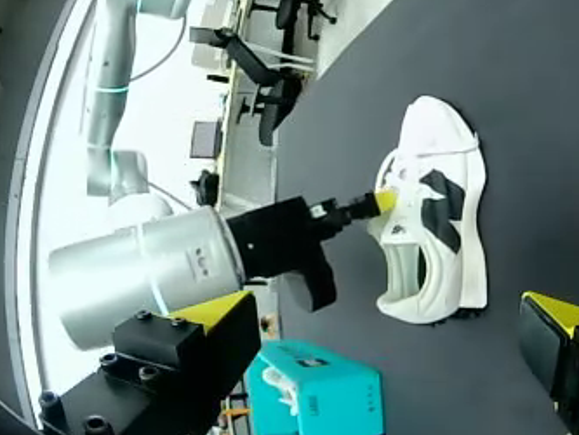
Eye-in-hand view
what is distance between pixel (275, 418) and pixel (414, 13)
In inches, please.
39.9 in

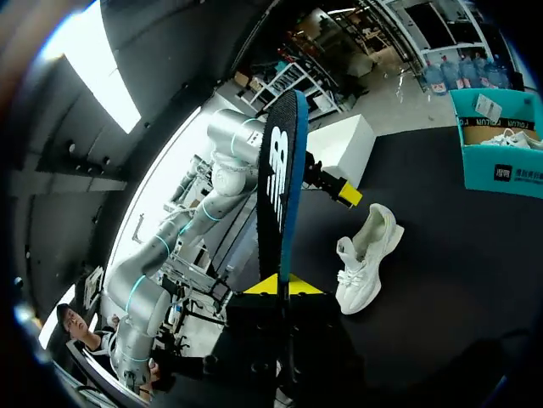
what is distance between pixel (421, 138) and pixel (367, 73)
In inches, please.
188.8 in

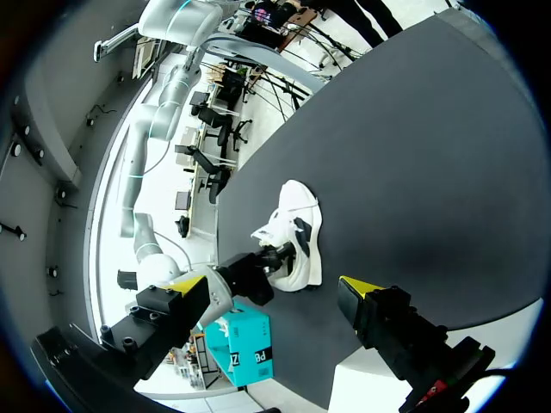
what is distance between pixel (361, 261) and pixel (250, 135)
In inches, please.
118.4 in

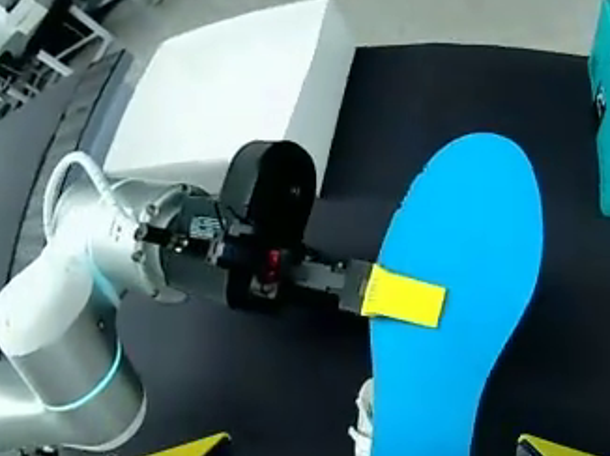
what is distance between pixel (234, 370) and pixel (103, 193)
In inches, please.
14.9 in

